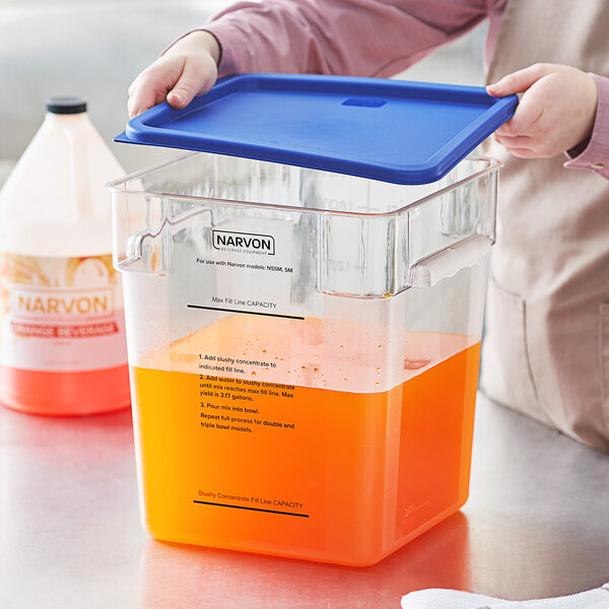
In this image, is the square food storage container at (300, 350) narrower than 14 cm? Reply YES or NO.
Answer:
NO
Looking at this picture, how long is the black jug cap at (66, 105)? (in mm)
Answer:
Tip to tip, the black jug cap at (66, 105) measures about 40 mm.
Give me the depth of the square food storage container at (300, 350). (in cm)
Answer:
Seen from the camera, the square food storage container at (300, 350) lies at a depth of 130.1 cm.
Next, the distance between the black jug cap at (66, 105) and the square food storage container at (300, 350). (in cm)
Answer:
The straight-line distance between the black jug cap at (66, 105) and the square food storage container at (300, 350) is 48.7 cm.
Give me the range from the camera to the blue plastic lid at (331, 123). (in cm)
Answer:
The range from the camera to the blue plastic lid at (331, 123) is 132.8 cm.
